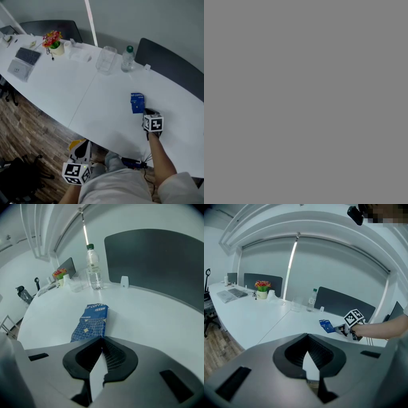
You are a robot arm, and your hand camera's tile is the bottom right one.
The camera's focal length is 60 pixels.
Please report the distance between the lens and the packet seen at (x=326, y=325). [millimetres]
Approx. 418 millimetres
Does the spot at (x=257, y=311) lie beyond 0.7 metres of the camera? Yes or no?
No
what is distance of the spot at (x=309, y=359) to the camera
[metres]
Approx. 0.19 metres
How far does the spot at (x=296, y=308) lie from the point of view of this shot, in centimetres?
Approx. 51 centimetres
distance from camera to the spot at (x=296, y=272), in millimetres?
Approx. 826 millimetres
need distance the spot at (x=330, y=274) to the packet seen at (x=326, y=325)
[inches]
Approx. 27 inches
